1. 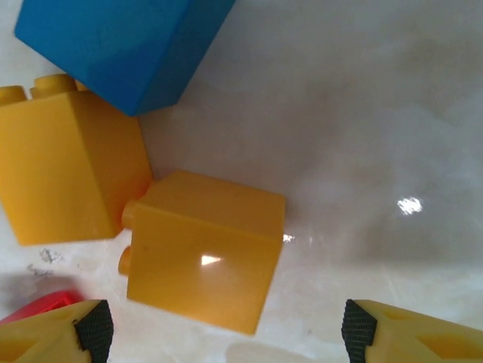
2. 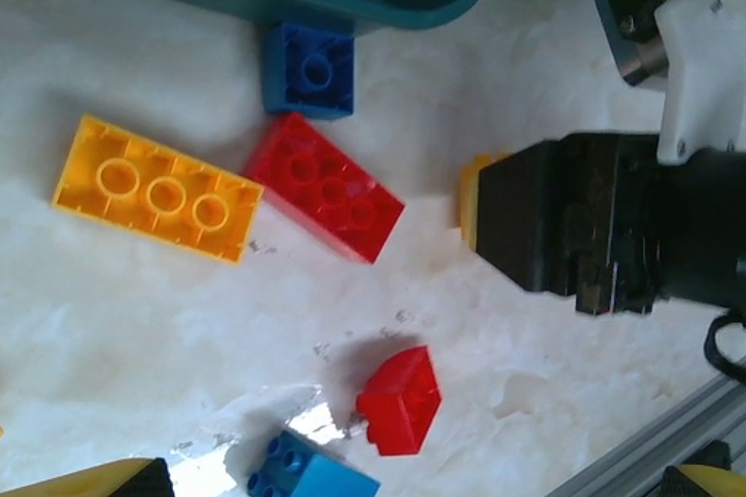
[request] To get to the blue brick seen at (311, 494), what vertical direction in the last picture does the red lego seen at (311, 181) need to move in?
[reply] Down
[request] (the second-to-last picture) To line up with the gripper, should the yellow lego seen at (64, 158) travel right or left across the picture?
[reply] Right
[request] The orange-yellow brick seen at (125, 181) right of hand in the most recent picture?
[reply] No
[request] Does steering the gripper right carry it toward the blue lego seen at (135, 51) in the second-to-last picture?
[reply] No
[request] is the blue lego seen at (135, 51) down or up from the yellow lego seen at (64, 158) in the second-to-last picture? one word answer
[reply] Up
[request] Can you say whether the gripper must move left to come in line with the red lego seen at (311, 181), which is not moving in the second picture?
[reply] Yes
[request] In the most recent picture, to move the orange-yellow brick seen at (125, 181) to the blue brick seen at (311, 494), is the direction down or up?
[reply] Down
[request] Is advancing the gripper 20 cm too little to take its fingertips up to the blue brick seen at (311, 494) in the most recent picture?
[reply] No
